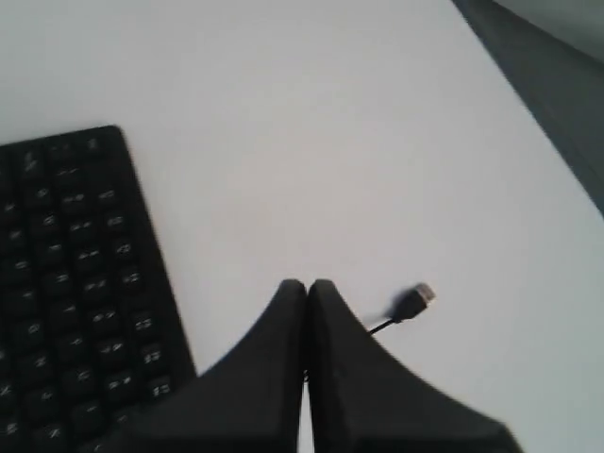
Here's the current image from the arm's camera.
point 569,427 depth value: 33.0 cm.
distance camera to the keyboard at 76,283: 27.0 cm.
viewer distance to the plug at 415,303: 32.8 cm.
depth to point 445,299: 34.0 cm.
